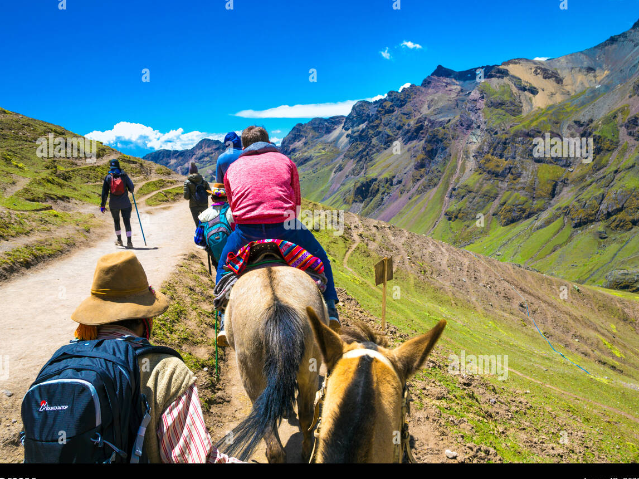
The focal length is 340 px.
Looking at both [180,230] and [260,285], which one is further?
[180,230]

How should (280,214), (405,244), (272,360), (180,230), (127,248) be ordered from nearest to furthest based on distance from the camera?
(272,360), (280,214), (127,248), (180,230), (405,244)

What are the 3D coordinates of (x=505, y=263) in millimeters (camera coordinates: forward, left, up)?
(32367, -17688, -2344)

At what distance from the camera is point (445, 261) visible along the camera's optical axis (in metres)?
27.1

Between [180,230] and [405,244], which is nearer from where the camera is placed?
[180,230]

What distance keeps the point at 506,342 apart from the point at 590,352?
1156 centimetres

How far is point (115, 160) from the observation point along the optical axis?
44.6ft

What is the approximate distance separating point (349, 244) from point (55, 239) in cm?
1636

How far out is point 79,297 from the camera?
878 cm

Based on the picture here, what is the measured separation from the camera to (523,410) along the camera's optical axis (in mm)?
10598

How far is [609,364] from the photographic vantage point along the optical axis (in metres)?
24.6

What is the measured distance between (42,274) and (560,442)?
1597cm

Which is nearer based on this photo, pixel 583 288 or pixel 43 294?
pixel 43 294

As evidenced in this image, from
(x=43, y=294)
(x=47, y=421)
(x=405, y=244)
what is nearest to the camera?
(x=47, y=421)

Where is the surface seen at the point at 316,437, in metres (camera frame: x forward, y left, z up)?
(2.32, 0.02, -1.38)

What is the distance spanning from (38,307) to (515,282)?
105ft

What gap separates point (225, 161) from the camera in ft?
22.1

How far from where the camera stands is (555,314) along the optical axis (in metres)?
27.5

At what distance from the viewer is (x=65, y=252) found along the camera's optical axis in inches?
491

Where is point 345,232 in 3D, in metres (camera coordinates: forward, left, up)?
(24.73, -1.91, 0.49)

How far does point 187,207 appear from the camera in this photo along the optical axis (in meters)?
26.6

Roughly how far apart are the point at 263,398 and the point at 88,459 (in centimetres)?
201

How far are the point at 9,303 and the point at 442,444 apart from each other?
34.0ft
